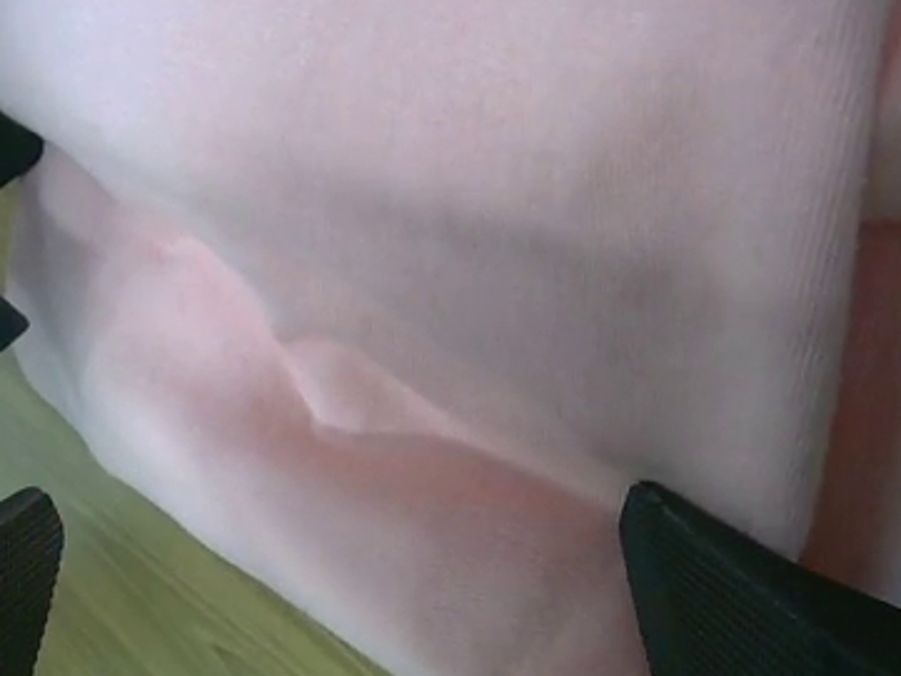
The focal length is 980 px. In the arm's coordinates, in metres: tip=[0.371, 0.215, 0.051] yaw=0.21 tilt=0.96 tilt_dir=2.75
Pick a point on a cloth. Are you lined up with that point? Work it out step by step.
Cloth: pixel (537, 140)
Spot straight below the gripper: (473, 447)
Offset right in the picture ≈ 0.020 m
Offset up in the picture ≈ 0.055 m
Picture right, in the arm's axes = (cos(yaw), sin(yaw)) = (cos(0.21), sin(0.21)) = (0.978, 0.208)
Picture up, in the arm's axes = (-sin(yaw), cos(yaw)) = (-0.208, 0.978)
Move = offset right × picture right + offset up × picture up = 0.020 × (0.978, 0.208) + 0.055 × (-0.208, 0.978) = (0.008, 0.058) m
New position = tip + move = (0.371, 0.215) + (0.008, 0.058) = (0.379, 0.273) m
Distance to move = √(0.008² + 0.058²) = 0.059 m
Lined up (within 0.02 m)? 0.059 ≥ 0.02, so no
